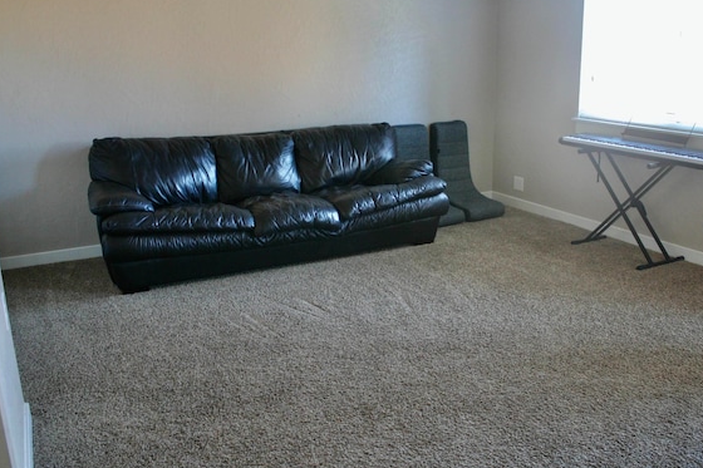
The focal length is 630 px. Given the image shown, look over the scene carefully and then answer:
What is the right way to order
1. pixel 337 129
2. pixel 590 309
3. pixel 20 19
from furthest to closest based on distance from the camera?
1. pixel 337 129
2. pixel 20 19
3. pixel 590 309

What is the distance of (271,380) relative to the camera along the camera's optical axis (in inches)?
109

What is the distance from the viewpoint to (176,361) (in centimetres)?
296

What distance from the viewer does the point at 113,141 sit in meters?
4.24

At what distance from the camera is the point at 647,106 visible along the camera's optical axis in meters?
4.30

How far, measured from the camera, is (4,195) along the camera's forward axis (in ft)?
14.1

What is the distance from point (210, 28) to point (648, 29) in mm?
3079

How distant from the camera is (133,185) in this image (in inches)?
164

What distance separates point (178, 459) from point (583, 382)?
5.44ft

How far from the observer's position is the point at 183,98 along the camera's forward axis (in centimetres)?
460

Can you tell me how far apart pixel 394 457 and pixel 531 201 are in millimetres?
3706

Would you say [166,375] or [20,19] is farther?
[20,19]

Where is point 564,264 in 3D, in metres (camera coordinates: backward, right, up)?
(-4.10, 1.40, -0.20)

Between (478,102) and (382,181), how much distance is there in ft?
5.23

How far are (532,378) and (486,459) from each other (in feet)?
2.04

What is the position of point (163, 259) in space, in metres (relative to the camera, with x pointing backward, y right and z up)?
(-3.78, -1.12, -0.15)

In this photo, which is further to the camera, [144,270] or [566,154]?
[566,154]

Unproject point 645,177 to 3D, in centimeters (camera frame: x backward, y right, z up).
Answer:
(-435, 207, 40)

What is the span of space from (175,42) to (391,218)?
1.98m

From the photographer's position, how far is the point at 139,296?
3765mm

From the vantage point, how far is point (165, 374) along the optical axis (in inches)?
112

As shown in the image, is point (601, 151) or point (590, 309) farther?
point (601, 151)

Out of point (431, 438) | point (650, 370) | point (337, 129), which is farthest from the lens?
point (337, 129)
